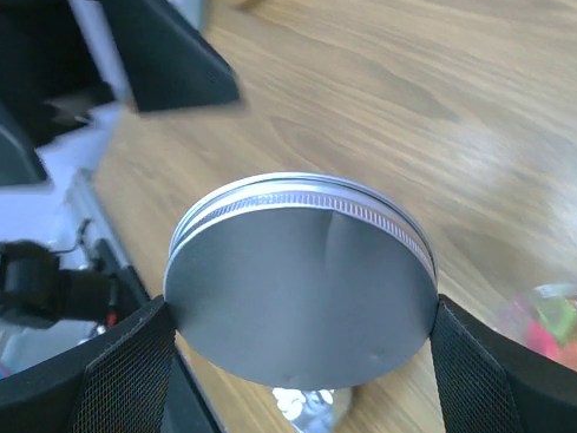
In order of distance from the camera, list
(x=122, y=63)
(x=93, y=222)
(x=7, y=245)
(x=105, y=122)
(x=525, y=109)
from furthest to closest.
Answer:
(x=105, y=122) → (x=93, y=222) → (x=7, y=245) → (x=525, y=109) → (x=122, y=63)

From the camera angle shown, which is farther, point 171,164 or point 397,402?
point 171,164

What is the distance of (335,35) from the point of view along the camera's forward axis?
401 mm

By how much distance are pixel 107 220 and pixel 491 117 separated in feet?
1.817

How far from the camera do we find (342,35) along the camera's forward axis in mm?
395

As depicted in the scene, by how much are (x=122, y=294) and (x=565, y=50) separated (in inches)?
20.42

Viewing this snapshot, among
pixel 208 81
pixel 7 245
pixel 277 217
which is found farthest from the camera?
pixel 7 245

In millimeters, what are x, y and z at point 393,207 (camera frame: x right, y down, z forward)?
(28, -3, 124)

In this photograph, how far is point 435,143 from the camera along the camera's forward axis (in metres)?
0.305

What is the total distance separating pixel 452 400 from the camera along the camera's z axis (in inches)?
4.55

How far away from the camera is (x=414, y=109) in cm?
32.4

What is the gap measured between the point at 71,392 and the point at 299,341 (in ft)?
0.225

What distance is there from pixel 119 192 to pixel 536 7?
0.556m

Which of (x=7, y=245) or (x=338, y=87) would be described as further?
(x=7, y=245)

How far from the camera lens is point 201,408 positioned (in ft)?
1.399

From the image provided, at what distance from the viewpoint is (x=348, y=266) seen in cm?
12.0

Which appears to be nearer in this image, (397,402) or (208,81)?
(208,81)

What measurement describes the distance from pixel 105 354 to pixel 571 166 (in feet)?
0.798

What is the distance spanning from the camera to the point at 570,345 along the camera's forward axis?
19.0 centimetres

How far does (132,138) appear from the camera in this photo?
669mm

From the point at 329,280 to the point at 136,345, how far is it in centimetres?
5.1

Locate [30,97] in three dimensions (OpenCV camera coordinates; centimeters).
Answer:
(-10.1, -4.7, 19.2)

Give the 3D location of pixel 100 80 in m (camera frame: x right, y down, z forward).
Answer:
(-0.084, -0.061, 0.219)
